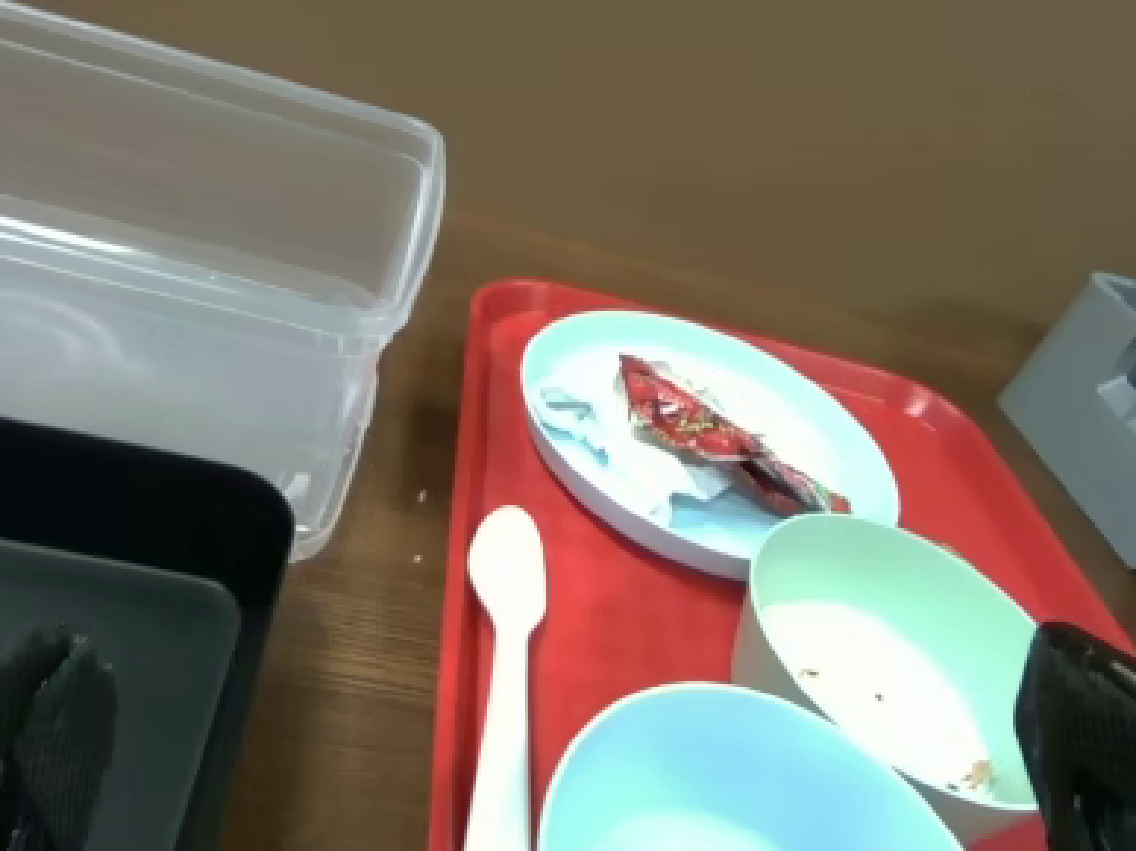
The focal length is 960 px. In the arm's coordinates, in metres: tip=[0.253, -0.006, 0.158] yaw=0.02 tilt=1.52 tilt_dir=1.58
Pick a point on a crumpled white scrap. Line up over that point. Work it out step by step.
Crumpled white scrap: pixel (579, 418)
Where the gripper would land: below the image
Gap right in the image ≈ 0.059 m
Gap up in the image ≈ 0.295 m
Image right, in the arm's axes = (cos(yaw), sin(yaw)) = (cos(0.02), sin(0.02)) = (1.000, 0.020)
Image up, in the arm's axes = (-sin(yaw), cos(yaw)) = (-0.020, 1.000)
Move = gap right × image right + gap up × image up = 0.059 × (1.000, 0.020) + 0.295 × (-0.020, 1.000) = (0.053, 0.296) m
Goal = tip + move = (0.253, -0.006) + (0.053, 0.296) = (0.306, 0.290) m
Length of the move = √(0.053² + 0.296²) = 0.301 m
Lined up before the move (within 0.02 m)? 0.301 ≥ 0.02, so no
